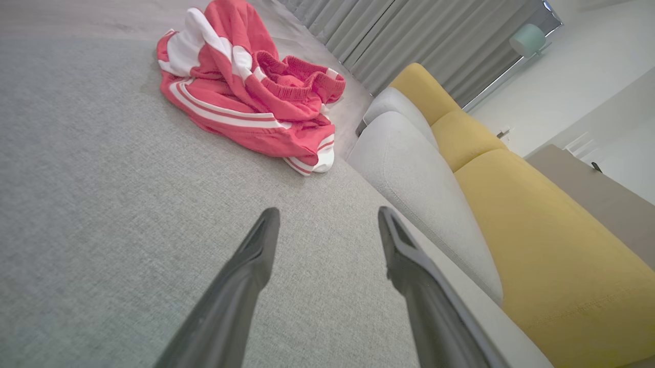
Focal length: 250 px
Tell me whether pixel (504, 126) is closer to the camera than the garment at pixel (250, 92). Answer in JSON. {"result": false}
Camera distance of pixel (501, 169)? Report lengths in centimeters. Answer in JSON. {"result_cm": 127.5}
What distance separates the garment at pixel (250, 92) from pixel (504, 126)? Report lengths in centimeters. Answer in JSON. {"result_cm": 252.8}
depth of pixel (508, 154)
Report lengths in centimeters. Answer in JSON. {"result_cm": 137.9}
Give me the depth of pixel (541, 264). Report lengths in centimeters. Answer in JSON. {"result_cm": 75.6}
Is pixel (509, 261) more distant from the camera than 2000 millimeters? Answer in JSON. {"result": false}
